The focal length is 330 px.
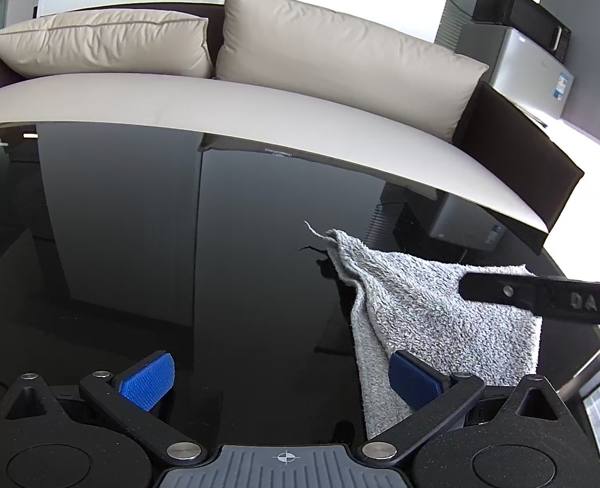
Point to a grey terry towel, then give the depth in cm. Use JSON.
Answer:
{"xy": [428, 302], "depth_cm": 23.7}

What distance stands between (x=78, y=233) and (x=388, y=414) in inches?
10.45

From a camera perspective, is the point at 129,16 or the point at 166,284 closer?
the point at 166,284

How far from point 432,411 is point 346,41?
114.4 cm

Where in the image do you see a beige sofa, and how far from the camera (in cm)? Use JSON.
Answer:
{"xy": [254, 97], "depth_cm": 83.1}

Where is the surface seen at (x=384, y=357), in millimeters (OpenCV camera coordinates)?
(53, 70, 195)

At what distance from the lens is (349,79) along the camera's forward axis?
1018 mm

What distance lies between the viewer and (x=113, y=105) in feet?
1.989

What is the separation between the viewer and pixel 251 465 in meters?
0.054

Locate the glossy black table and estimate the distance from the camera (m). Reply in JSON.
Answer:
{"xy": [166, 253], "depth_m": 0.236}

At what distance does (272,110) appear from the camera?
2.484 feet

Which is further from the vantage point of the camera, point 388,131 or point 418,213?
point 388,131

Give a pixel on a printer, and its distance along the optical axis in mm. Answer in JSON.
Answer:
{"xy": [521, 53], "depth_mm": 1055}

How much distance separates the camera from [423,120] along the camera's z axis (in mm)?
1101

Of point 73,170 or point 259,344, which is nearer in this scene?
point 259,344

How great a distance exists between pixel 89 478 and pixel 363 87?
46.38 inches

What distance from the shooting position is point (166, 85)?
0.810 meters

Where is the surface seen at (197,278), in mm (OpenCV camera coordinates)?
(-71, 23, 222)

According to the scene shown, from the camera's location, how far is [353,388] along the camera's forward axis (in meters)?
0.178

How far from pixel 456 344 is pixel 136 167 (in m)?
0.356

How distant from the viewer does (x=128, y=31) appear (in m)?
0.815
